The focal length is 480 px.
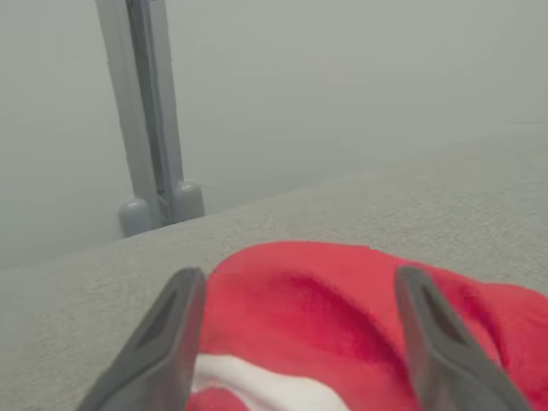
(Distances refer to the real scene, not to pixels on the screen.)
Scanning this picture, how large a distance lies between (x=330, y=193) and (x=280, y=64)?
11.64 inches

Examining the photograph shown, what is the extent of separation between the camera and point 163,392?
7.9 centimetres

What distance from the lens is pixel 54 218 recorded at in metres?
0.56

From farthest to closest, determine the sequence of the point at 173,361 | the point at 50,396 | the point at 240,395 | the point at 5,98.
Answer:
the point at 5,98 → the point at 50,396 → the point at 240,395 → the point at 173,361

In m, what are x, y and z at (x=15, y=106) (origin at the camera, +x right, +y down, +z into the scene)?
(-0.254, -0.097, 0.495)

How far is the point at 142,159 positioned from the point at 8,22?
19.4cm

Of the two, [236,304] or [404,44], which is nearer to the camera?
[236,304]

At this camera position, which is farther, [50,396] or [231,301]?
[50,396]

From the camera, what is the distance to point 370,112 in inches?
29.60

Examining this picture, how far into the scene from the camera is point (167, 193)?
2.114 ft

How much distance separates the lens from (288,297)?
173mm

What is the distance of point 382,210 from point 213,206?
359 millimetres

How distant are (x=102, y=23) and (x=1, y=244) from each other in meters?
0.26

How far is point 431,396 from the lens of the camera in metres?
0.08

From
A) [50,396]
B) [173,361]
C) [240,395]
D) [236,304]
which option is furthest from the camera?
[50,396]

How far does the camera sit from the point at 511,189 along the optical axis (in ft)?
1.33

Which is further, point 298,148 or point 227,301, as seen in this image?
point 298,148

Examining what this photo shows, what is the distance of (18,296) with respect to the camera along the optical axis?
284mm

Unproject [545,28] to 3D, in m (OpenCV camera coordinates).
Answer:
(0.500, -0.326, 0.868)

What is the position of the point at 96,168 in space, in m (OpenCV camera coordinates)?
(-0.202, -0.042, 0.569)

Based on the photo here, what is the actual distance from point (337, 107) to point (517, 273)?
18.28 inches

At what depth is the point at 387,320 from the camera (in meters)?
0.15

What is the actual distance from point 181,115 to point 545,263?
1.459 feet
